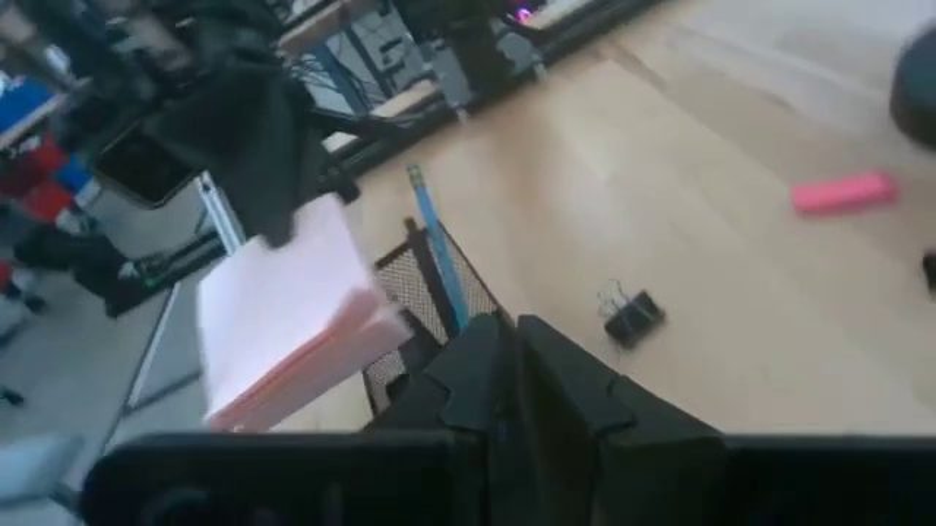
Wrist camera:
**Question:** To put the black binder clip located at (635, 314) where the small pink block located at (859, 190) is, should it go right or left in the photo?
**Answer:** Right.

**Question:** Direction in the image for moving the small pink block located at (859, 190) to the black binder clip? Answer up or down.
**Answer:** Down.

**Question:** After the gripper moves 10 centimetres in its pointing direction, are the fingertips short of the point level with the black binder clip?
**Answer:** Yep.

